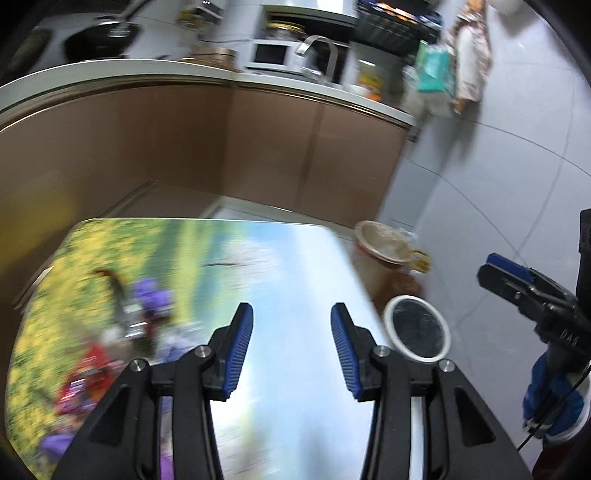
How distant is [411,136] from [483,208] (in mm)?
529

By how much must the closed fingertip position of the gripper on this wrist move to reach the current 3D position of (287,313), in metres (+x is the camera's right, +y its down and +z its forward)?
(-0.007, 0.055, 0.179)

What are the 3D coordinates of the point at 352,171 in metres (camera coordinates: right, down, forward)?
(0.305, -0.399, 1.085)

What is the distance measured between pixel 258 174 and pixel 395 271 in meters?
0.847

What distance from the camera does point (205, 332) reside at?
0.258 meters

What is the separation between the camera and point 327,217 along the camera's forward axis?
127.1 centimetres

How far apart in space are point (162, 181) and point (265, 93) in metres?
0.660

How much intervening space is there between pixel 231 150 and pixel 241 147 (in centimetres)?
6.2

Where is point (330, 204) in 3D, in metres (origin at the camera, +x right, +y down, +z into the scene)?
(0.204, -0.249, 1.220)

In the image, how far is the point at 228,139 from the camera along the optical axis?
107.7 centimetres

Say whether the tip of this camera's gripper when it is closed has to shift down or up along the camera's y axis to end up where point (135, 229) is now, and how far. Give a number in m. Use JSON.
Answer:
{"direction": "up", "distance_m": 0.074}

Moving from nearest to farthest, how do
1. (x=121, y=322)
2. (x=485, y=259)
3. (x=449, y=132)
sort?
(x=121, y=322)
(x=485, y=259)
(x=449, y=132)

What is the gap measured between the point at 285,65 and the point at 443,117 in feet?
3.587

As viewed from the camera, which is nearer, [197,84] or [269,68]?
[197,84]

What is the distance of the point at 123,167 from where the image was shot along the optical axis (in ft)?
1.482

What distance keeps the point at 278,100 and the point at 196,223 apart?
0.847 m

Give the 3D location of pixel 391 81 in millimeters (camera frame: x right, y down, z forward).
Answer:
(673, -1147, 1127)

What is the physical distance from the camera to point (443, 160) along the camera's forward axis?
792mm

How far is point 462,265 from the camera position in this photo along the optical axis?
0.607 metres

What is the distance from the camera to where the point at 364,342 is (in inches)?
3.26

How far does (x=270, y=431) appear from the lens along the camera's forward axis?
0.180 m

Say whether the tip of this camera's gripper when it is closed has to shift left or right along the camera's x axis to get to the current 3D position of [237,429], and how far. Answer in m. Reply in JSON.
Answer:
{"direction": "left", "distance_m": 0.057}

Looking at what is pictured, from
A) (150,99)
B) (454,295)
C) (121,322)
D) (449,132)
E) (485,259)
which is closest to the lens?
(121,322)

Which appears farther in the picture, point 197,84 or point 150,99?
point 197,84

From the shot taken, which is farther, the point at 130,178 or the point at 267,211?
the point at 267,211

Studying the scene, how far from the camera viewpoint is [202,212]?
1.084 meters

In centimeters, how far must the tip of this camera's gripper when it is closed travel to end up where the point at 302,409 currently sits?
16.3
